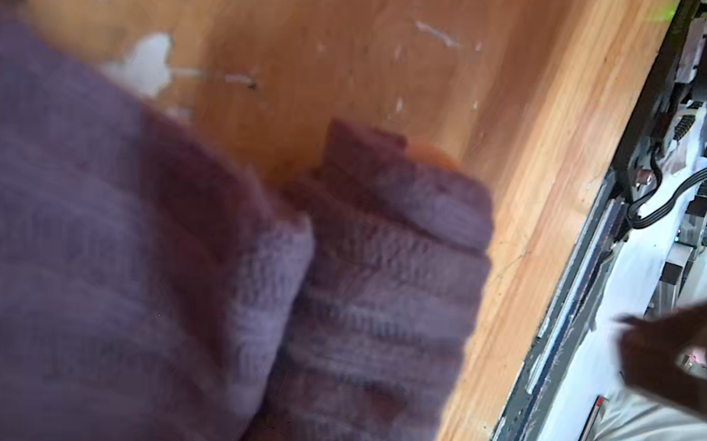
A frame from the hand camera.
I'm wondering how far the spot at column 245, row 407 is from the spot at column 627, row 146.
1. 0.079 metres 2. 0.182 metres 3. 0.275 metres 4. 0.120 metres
3.
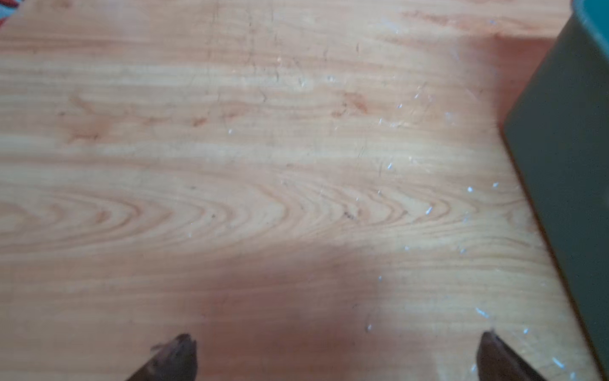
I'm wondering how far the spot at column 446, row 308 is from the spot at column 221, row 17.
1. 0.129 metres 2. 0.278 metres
2.
